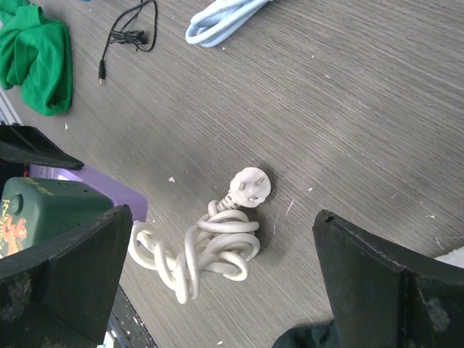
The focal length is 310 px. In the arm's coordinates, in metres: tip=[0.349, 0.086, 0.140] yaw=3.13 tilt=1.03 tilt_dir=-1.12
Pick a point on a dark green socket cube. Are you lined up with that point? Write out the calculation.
Dark green socket cube: at (48, 206)
Where the gripper would land if lowered vertically: (320, 200)
Error right in the image ≈ -0.144 m
Error up in the image ≈ -0.002 m
Image right, in the arm's axes = (cos(yaw), sin(yaw)) = (cos(3.13), sin(3.13)) = (-1.000, 0.012)
Image up, in the arm's axes = (-sin(yaw), cos(yaw)) = (-0.012, -1.000)
Move = error right × image right + error up × image up = -0.144 × (-1.000, 0.012) + (-0.002) × (-0.012, -1.000) = (0.144, 0.000) m
Goal = tip + move = (0.349, 0.086) + (0.144, 0.000) = (0.493, 0.086) m
Length of the move = √(0.144² + 0.000²) = 0.144 m
Lined up (within 0.02 m)? 0.144 ≥ 0.02, so no
